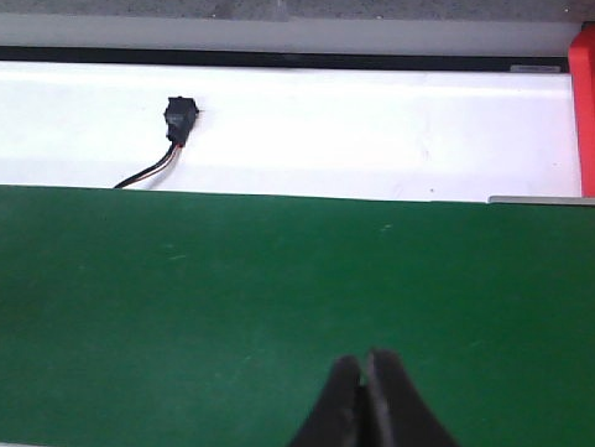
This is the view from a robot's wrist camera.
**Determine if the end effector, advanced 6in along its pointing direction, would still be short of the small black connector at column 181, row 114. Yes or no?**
Yes.

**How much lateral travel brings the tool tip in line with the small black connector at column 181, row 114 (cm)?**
Probably 14.2cm left.

